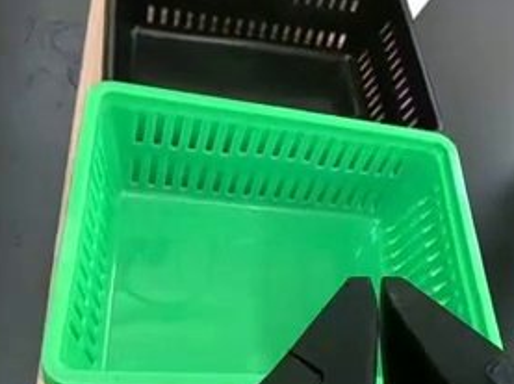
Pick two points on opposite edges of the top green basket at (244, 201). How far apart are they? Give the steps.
True size ≈ 15.5 cm
Edges: (62, 236), (488, 297)
Apparent size = sqrt((488 - 62)^2 + (297 - 236)^2) = 430 px
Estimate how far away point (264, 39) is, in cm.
35.3
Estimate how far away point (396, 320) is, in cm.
9.0
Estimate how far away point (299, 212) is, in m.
0.30
